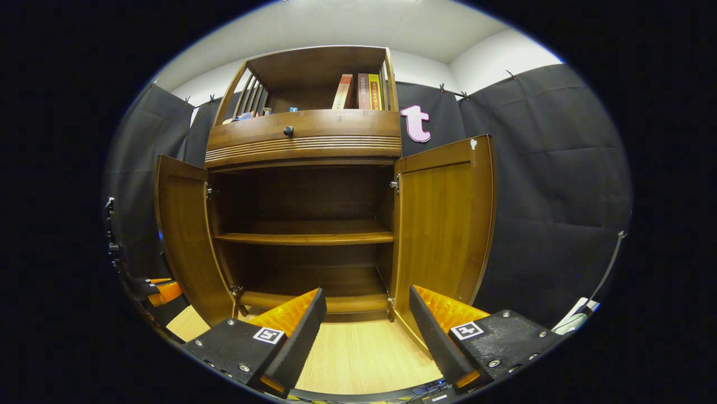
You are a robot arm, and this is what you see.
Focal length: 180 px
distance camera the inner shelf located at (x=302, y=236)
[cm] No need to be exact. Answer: Approx. 53cm
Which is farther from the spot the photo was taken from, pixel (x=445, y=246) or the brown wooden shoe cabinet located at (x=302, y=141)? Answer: The brown wooden shoe cabinet located at (x=302, y=141)
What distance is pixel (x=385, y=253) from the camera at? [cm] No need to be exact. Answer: Approx. 68cm
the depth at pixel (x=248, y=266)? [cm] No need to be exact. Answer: Approx. 68cm
